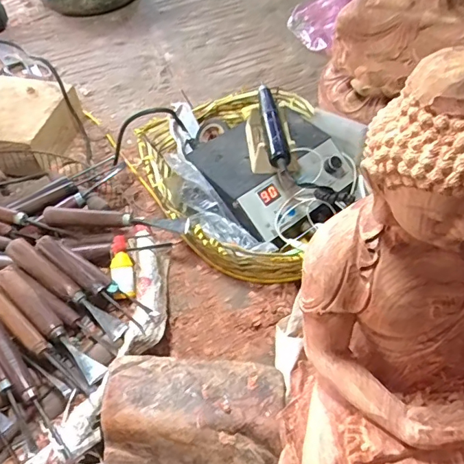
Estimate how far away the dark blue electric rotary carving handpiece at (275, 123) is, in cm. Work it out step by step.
Edge pixels: (266, 86), (282, 170)
Physical span ≈ 11.0 cm
Span in pixels = sqrt((282 - 266)^2 + (170 - 86)^2) = 86 px
Focal length ≈ 460 px
Depth = focal length * physical span / span in pixels = 460 * 11.0 / 86 = 58.8 cm
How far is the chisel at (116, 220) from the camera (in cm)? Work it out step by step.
Edge pixels: (42, 216), (189, 224)
Physical span ≈ 18.5 cm
Span in pixels = sqrt((189 - 42)^2 + (224 - 216)^2) = 147 px
Depth = focal length * physical span / span in pixels = 460 * 18.5 / 147 = 57.9 cm
